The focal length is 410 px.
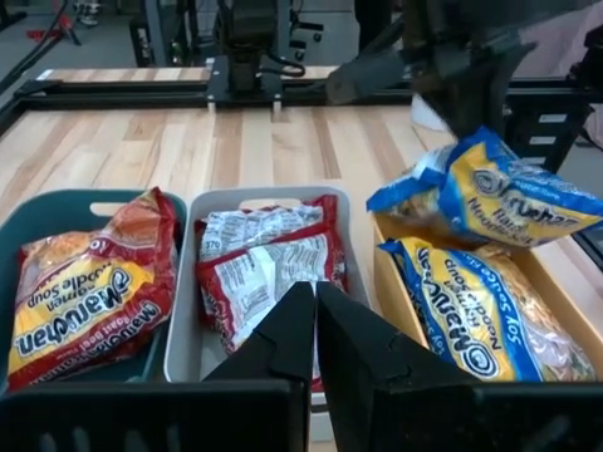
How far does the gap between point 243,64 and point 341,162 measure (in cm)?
23.7

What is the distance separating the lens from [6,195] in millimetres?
466

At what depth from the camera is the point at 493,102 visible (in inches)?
11.32

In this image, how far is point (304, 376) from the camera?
0.198 feet

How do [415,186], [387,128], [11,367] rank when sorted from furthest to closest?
[387,128], [415,186], [11,367]

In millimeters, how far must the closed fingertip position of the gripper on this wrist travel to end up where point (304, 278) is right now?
181

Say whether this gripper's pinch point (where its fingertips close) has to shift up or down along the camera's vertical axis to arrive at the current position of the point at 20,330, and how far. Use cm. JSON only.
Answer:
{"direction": "down", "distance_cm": 4.9}

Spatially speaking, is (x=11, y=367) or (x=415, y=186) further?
(x=415, y=186)

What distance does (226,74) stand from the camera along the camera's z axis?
27.61 inches

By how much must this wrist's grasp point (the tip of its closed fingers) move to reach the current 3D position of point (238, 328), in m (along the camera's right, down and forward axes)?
(-0.046, 0.049, 0.161)

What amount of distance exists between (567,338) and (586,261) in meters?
0.161

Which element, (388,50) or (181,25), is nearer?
(388,50)

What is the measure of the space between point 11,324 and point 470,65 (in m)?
0.388

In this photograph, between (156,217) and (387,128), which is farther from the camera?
(387,128)

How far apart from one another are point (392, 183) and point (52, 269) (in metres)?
0.271

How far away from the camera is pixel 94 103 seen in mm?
639

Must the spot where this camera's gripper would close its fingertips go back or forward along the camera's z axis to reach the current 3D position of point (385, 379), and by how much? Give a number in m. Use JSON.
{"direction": "back", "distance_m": 0.050}

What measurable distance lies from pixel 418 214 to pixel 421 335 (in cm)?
10.1

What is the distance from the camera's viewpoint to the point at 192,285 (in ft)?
1.021

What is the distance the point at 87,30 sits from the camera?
10.648 ft

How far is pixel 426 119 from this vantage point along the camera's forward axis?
629 millimetres

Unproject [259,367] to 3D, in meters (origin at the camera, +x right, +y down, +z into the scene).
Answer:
(-0.006, 0.022, 0.061)

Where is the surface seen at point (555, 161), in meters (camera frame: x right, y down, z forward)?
(0.480, -0.122, 0.799)

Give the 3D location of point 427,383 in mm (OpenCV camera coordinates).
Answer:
(18, 22, 58)

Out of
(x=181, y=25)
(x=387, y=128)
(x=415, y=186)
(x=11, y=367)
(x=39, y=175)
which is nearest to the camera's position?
(x=11, y=367)

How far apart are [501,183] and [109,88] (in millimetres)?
640

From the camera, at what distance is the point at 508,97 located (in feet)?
2.311
